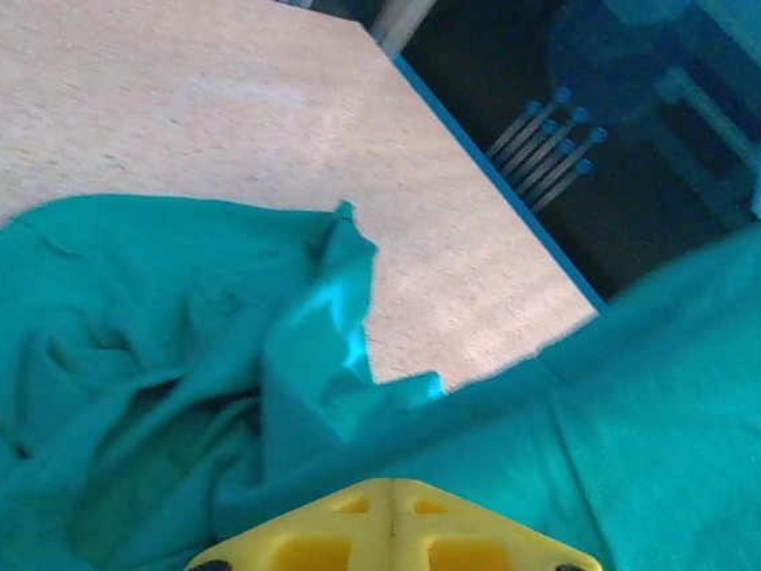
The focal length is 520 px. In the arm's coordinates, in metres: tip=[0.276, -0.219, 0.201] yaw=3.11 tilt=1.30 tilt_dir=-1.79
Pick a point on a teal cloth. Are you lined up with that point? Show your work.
Teal cloth: pixel (168, 388)
Where the gripper would land if lowered vertically: below the picture
Offset right in the picture ≈ -0.028 m
Offset up in the picture ≈ 0.098 m
Picture right, in the arm's axes = (cos(yaw), sin(yaw)) = (cos(3.11), sin(3.11)) = (-1.000, 0.032)
Picture up, in the arm's axes = (-sin(yaw), cos(yaw)) = (-0.032, -1.000)
Move = offset right × picture right + offset up × picture up = -0.028 × (-1.000, 0.032) + 0.098 × (-0.032, -1.000) = (0.025, -0.099) m
Goal = tip + move = (0.276, -0.219) + (0.025, -0.099) = (0.301, -0.318) m
Distance to move = √(0.025² + (-0.099)²) = 0.102 m
Lined up (within 0.02 m)? 0.102 ≥ 0.02, so no
